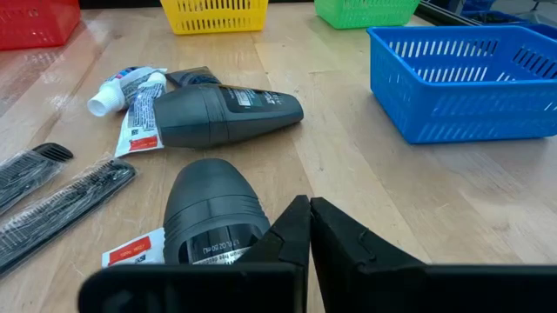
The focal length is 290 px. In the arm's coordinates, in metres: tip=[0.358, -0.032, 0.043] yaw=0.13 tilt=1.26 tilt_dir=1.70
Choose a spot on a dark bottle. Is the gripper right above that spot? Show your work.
Dark bottle: pixel (248, 233)
Spot straight below the gripper: (300, 277)
Gap right in the picture ≈ -0.023 m
Gap up in the picture ≈ -0.006 m (as if seen from straight overhead; perspective puts the point's pixel above the landing spot)
Picture right, in the arm's axes = (cos(yaw), sin(yaw)) = (cos(0.13), sin(0.13)) = (0.992, 0.130)
Picture up, in the arm's axes = (-sin(yaw), cos(yaw)) = (-0.130, 0.992)
Move = gap right * picture right + gap up * picture up = -0.023 * (0.992, 0.130) + (-0.006) * (-0.130, 0.992) = (-0.022, -0.009) m
Target = tip + move = (0.358, -0.032) + (-0.022, -0.009) = (0.336, -0.041) m
Distance to move = sqrt((-0.022)^2 + (-0.009)^2) = 0.024 m
Lined up (within 0.02 m)? 0.024 >= 0.02, so no
